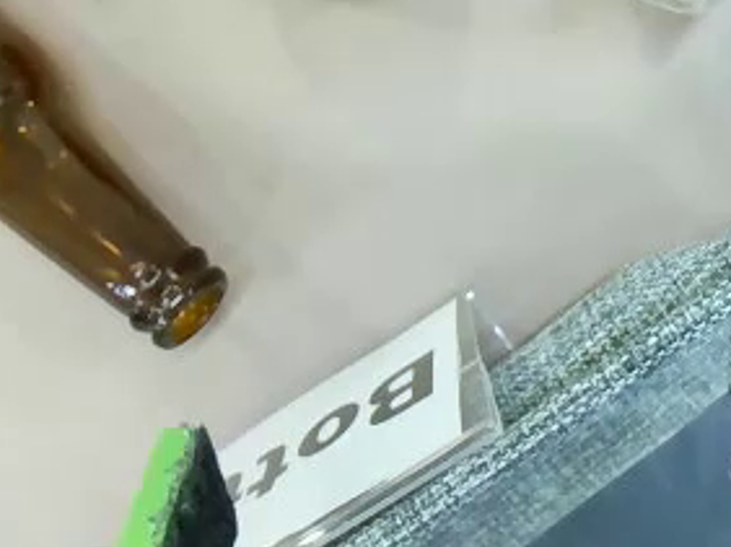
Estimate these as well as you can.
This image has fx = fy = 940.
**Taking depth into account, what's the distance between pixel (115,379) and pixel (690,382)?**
6.5 inches

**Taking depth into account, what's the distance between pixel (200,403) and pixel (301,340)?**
1.4 inches

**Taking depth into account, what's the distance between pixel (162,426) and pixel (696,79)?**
7.1 inches

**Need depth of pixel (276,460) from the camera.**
9.2 inches

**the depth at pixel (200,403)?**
10.6 inches

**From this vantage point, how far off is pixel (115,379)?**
10.9 inches

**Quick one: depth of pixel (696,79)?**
9.3 inches

